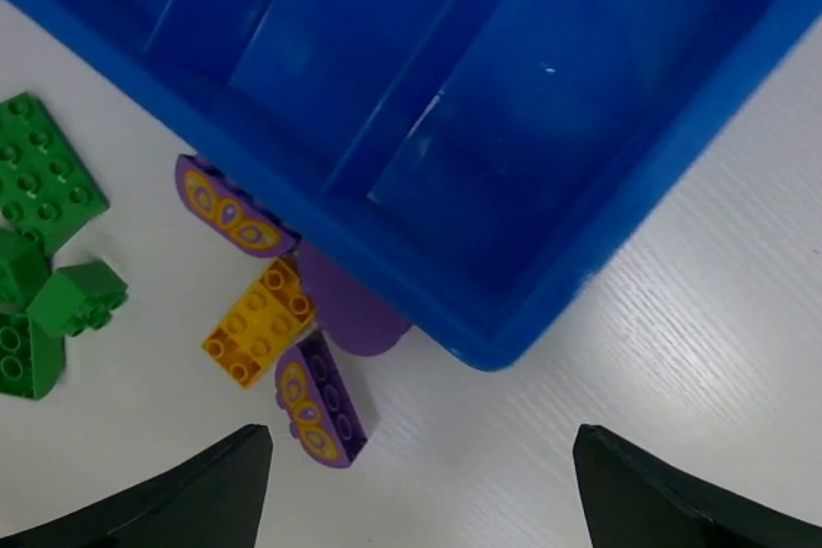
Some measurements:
[request] If the wrist turned the camera away from the purple lego seen at <210, 196>, would it be turning right or left?
[reply] right
[request] To spot the purple lego seen at <210, 196> near the end of an edge-to-edge sweep of the photo, should the sweep begin at the right or left edge?
[reply] right
